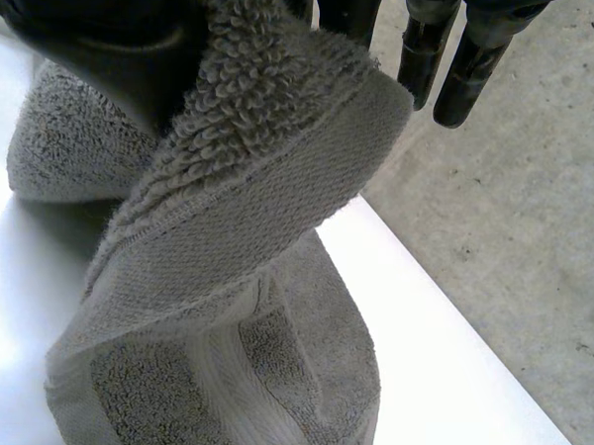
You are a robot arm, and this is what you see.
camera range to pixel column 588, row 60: 21.8 inches.
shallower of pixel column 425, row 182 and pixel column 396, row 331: Pixel column 396, row 331.
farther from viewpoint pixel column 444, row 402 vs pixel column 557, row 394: Pixel column 557, row 394.
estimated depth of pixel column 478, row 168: 25.1 inches.
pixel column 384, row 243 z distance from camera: 25.7 inches.
